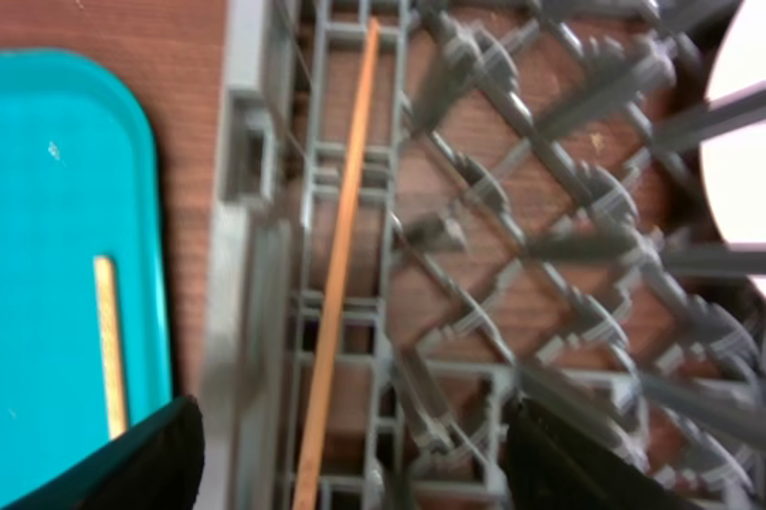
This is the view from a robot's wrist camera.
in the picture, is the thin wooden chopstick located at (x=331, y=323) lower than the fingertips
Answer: No.
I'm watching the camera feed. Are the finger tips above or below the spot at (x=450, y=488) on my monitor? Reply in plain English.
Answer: The finger tips appear above the spot at (x=450, y=488) in the photo.
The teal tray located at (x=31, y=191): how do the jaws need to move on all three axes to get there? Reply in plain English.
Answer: The three-part move needed to put the fingertips on the teal tray is 5.9 in to the left, 0.4 in up and 5.2 in forward.
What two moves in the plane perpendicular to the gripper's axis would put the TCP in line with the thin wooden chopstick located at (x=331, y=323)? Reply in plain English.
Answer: Aligning the claw with the thin wooden chopstick located at (x=331, y=323) in the gripper frame takes 0.4 in to the left and 1.4 in down.
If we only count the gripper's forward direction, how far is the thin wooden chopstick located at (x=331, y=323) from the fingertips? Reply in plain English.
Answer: The approach depth from the fingertips to the thin wooden chopstick located at (x=331, y=323) is about 3.6 in.
